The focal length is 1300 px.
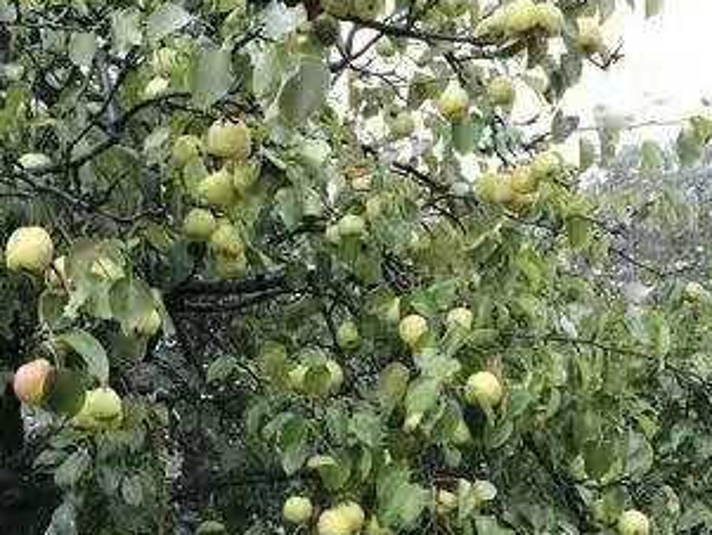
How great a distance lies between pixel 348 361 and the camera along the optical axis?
6.83 ft

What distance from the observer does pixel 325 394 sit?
70.6 inches

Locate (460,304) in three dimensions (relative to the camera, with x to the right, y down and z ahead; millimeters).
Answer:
(148, 52, 1861)

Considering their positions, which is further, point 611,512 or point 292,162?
point 611,512

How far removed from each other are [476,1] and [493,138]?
216 millimetres

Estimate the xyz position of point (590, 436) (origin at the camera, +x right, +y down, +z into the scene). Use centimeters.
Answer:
(33, 24, 182)

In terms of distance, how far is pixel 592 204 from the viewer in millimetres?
2115

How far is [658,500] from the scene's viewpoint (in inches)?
87.3

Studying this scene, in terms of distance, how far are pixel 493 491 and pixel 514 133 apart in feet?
1.88

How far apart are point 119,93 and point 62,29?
18cm

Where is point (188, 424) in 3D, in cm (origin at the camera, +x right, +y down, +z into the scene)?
(-30, 28, 229)

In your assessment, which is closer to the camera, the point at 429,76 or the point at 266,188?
the point at 266,188

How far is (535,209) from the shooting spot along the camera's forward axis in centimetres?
196

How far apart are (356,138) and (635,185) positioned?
3.35 feet

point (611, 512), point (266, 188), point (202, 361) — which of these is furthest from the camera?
point (202, 361)

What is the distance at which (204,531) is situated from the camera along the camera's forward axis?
6.12 feet

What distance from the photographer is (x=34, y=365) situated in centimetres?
135

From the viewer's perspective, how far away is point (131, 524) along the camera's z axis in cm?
179

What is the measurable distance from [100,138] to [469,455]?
0.74 metres

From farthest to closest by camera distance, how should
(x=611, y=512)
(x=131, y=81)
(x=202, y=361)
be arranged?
1. (x=202, y=361)
2. (x=611, y=512)
3. (x=131, y=81)

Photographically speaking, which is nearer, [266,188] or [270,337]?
[266,188]

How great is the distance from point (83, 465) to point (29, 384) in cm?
47

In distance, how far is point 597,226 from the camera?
6.87 feet
